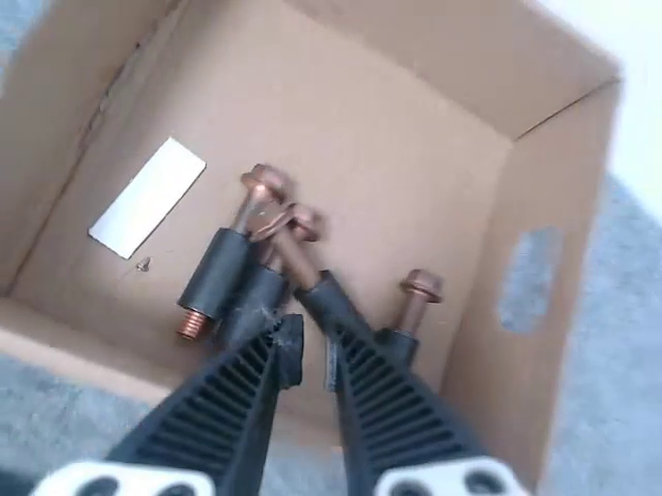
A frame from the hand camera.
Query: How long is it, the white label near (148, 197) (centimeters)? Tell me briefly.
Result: I'd say 5.1 cm.
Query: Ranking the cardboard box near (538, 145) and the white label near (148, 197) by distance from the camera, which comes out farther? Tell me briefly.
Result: It would be the cardboard box.
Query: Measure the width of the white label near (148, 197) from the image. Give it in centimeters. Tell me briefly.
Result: Approximately 1.8 cm.
